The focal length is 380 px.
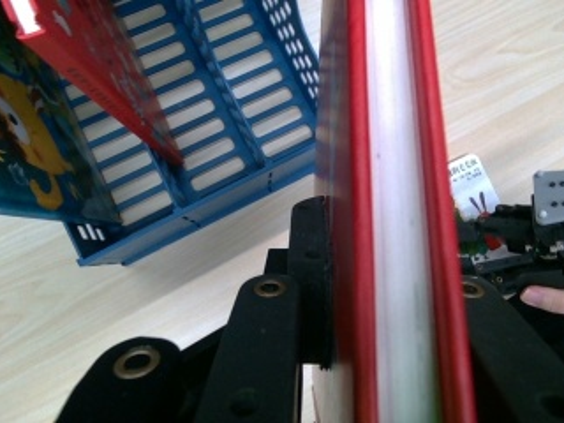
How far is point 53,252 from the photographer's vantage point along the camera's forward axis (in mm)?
399

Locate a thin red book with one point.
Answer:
[92, 60]

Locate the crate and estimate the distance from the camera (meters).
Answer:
(207, 166), 0.412 meters

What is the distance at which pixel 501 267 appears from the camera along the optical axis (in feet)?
1.053

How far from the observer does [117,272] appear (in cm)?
39.9

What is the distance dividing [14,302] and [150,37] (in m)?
0.302

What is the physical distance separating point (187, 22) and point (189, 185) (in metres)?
0.168

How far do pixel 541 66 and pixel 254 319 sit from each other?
1.756ft

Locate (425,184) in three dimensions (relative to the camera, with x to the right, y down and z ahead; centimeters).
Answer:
(2.3, -0.4, 5.9)

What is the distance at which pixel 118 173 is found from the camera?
409 millimetres

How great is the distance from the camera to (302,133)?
1.386ft

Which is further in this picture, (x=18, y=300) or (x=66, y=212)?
(x=18, y=300)

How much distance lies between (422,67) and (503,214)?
35.5 centimetres

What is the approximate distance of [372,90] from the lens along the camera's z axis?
0.206 feet

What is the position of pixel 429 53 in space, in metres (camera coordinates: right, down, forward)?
(0.025, -0.027, 0.064)

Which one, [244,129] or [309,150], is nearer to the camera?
[309,150]

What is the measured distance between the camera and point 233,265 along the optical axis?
15.89 inches

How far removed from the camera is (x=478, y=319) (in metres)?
0.065

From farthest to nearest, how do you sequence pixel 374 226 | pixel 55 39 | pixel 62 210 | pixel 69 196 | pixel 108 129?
pixel 108 129 > pixel 69 196 > pixel 62 210 > pixel 55 39 > pixel 374 226
